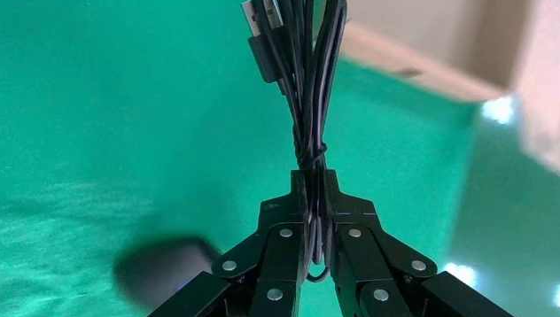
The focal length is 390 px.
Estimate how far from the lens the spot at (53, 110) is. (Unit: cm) approx. 26.4 cm
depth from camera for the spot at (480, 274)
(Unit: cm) approx. 40.6 cm
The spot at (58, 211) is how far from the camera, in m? approx. 0.269 m
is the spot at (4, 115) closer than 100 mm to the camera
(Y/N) N
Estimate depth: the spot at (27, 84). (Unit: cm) approx. 25.8 cm
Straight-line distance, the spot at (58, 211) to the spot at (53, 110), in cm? approx. 6.9 cm
